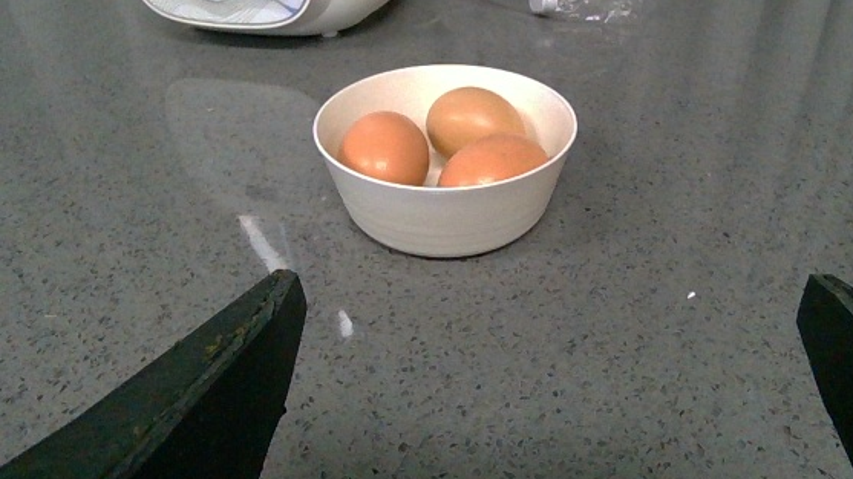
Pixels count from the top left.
Compared with the jaws, the egg located at (x=385, y=147) is off to the left.
Right now, the bowl located at (x=443, y=193) is 13.6cm from the gripper tips.
The gripper's remaining advance to be level with the egg located at (x=385, y=147) is 16.3cm.
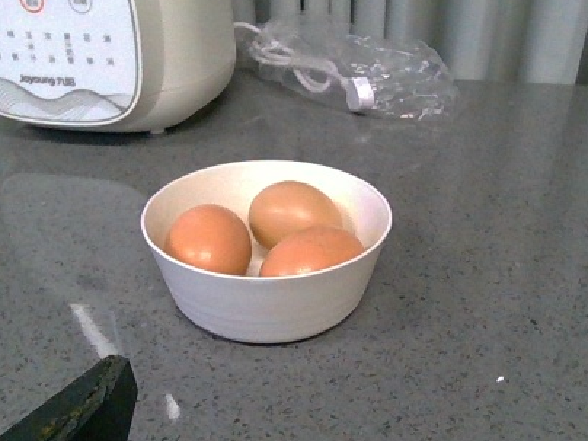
Compared with the jaws, the white bowl located at (x=259, y=310) is off to the left.
The gripper's remaining advance to be level with the white bowl located at (x=259, y=310) is 12.3cm.
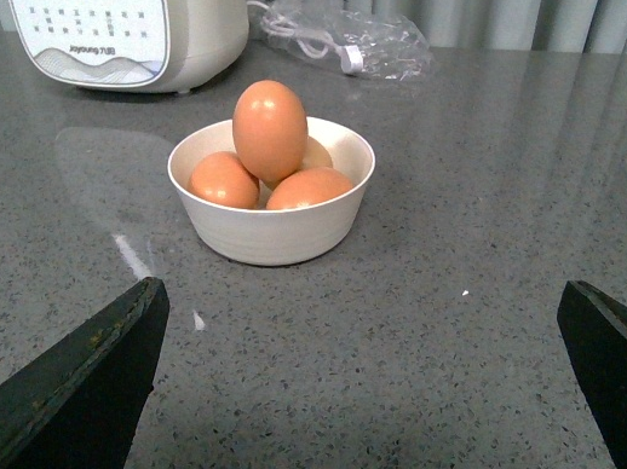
Compared with the jaws, the topmost egg located at (x=270, y=129) is off to the left.
The gripper's remaining advance to be level with the topmost egg located at (x=270, y=129) is 16.6cm.
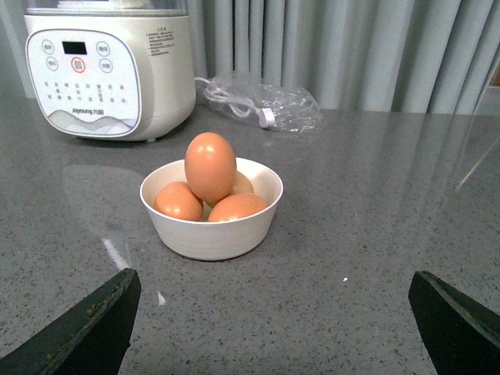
Compared with the jaws, the bowl located at (x=212, y=238) is off to the left.
The gripper's remaining advance to be level with the bowl located at (x=212, y=238) is 12.6cm.
